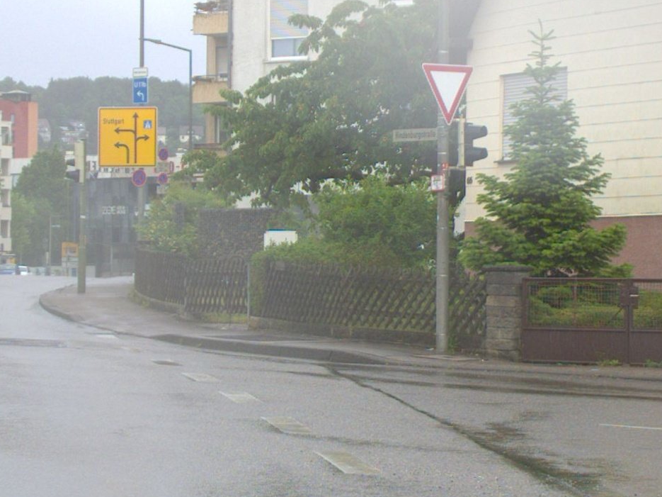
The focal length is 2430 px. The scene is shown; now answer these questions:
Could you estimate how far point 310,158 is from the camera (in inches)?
1585

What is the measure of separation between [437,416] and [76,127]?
41.4 m

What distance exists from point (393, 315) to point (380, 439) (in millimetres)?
13763

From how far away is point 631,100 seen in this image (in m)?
33.8

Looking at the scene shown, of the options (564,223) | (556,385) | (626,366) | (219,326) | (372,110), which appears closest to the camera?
(556,385)

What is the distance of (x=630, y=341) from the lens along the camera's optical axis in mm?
28279

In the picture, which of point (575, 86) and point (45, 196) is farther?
point (45, 196)

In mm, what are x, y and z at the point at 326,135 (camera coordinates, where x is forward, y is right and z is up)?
(39801, -80, 1844)

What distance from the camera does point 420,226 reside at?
112 ft

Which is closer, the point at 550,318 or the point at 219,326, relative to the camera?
the point at 550,318

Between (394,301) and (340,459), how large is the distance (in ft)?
50.6

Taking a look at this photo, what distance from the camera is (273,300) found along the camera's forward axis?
3399cm

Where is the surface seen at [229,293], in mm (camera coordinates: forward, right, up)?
(36210, -1526, -662)

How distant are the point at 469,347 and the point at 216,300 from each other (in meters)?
8.70

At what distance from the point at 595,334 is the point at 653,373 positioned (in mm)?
2524

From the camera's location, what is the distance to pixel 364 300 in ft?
104

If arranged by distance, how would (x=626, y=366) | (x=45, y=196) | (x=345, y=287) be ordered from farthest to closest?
(x=45, y=196)
(x=345, y=287)
(x=626, y=366)

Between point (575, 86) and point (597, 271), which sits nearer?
point (597, 271)

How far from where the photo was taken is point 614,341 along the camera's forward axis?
28.4 metres

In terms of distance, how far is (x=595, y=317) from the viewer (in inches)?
1154

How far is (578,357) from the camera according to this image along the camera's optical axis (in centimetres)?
2866

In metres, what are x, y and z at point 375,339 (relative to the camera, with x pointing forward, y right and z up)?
(31.15, 0.57, -1.16)

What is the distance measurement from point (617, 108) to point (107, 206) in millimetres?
17387
